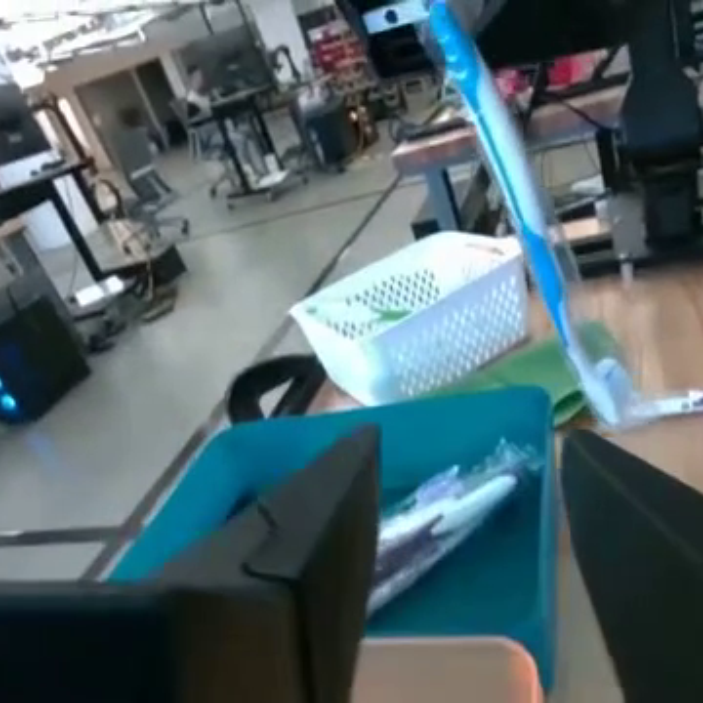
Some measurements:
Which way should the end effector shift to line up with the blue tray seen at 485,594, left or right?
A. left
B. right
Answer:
B
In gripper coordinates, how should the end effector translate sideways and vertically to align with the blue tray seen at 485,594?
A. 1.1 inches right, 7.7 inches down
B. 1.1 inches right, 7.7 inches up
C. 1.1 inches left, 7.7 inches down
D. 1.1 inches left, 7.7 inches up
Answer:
A
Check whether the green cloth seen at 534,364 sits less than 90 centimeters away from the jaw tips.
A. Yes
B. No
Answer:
A
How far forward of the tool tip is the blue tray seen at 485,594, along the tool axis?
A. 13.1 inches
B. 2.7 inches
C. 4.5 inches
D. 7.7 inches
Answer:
D
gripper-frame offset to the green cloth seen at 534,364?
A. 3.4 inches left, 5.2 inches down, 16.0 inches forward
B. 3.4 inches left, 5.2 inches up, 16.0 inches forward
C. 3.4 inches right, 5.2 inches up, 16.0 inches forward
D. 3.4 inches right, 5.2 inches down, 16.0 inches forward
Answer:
D
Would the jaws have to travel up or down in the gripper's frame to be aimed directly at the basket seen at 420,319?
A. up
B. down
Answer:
B
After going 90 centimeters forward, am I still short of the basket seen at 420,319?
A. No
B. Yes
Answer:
A
